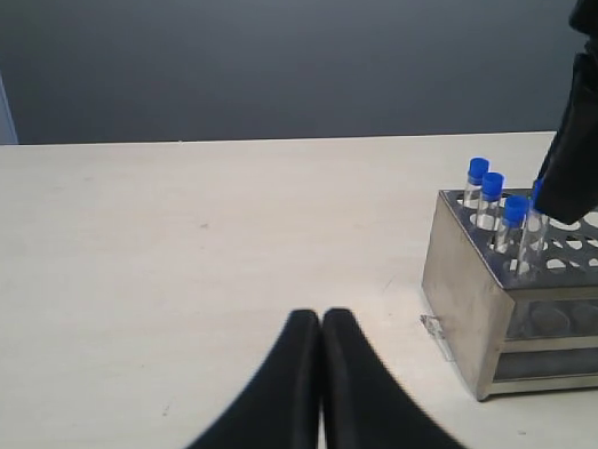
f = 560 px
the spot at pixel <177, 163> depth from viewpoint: 25.4 inches
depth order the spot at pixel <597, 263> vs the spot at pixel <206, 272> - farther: the spot at pixel <206, 272>
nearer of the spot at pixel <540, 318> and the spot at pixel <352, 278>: the spot at pixel <540, 318>
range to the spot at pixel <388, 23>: 35.3 inches
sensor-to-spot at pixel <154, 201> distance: 22.6 inches
